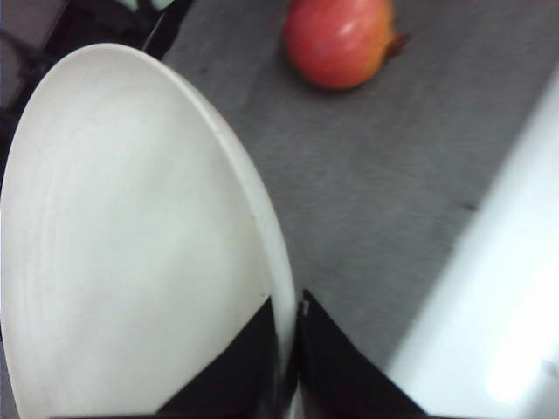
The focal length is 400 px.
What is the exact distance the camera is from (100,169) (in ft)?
0.629

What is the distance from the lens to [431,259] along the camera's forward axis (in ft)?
0.978

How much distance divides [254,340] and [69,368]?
168 millimetres

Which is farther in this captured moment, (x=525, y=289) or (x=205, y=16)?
(x=205, y=16)

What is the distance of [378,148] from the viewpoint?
1.050ft

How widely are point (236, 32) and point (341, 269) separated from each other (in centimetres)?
23.2

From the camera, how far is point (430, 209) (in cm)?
30.4

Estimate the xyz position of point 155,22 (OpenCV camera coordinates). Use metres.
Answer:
(-0.121, -0.167, 0.357)

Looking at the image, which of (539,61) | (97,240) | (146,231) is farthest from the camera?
(539,61)

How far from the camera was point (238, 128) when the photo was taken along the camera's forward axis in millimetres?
349

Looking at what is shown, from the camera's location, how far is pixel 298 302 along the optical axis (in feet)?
0.383

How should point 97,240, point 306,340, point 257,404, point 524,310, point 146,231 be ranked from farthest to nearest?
point 524,310 > point 97,240 > point 146,231 > point 306,340 > point 257,404

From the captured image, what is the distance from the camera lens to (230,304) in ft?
0.470

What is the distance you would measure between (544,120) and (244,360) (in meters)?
0.306

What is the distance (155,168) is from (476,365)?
252 millimetres

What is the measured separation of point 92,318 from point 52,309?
0.032 m

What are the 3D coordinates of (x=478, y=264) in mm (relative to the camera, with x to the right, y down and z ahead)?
(136, 41, 290)

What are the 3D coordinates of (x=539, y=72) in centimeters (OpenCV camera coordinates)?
(18.8, -10.3, 30.2)

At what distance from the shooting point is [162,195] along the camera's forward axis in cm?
16.4

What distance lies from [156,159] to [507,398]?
27.5cm

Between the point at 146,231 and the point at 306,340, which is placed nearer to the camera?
the point at 306,340

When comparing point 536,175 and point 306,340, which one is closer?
point 306,340

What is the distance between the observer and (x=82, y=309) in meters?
0.210
